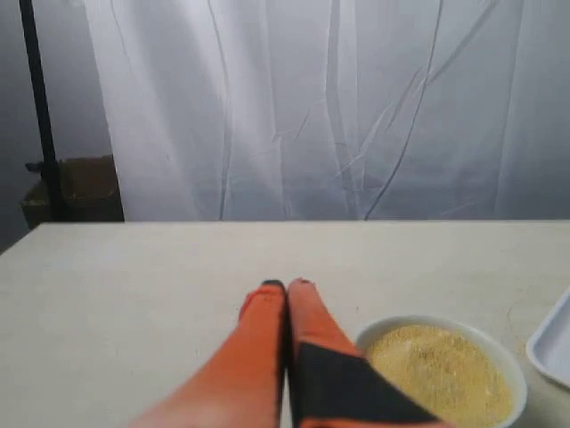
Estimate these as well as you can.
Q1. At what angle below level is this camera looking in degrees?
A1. 24°

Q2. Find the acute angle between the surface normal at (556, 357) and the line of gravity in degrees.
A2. 2°

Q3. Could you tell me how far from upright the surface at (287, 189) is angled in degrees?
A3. 3°

